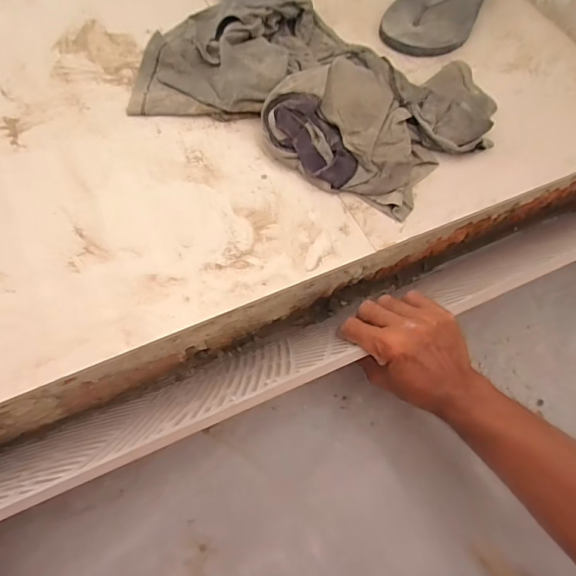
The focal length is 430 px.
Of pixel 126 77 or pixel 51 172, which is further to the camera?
pixel 126 77

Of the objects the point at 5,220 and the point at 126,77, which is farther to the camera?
the point at 126,77

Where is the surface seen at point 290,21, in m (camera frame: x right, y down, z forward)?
(0.000, -0.335, 0.561)

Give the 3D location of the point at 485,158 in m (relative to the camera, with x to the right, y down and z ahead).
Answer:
(0.217, -0.143, 0.511)

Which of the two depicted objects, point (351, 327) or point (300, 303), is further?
point (300, 303)

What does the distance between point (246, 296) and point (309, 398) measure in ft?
0.563

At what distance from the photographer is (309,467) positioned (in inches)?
18.31

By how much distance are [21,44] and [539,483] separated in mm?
713

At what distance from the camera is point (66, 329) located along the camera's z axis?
0.362 m

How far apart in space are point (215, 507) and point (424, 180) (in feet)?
1.349

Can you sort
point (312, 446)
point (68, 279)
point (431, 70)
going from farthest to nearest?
point (431, 70) > point (312, 446) > point (68, 279)

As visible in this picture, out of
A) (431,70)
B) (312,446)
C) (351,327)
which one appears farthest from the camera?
(431,70)

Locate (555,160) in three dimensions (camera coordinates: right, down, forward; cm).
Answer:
(29.6, -14.2, 52.1)

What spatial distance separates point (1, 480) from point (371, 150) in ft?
1.588

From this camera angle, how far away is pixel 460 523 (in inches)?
18.22

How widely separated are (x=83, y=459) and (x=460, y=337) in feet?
1.199

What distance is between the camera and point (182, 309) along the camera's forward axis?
38.2cm

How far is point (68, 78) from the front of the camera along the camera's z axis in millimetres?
496

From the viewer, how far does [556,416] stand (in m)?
0.539

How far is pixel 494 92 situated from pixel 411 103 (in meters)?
0.128

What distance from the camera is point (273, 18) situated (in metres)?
0.544

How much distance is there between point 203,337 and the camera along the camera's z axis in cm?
44.2

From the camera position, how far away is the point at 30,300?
1.207 feet
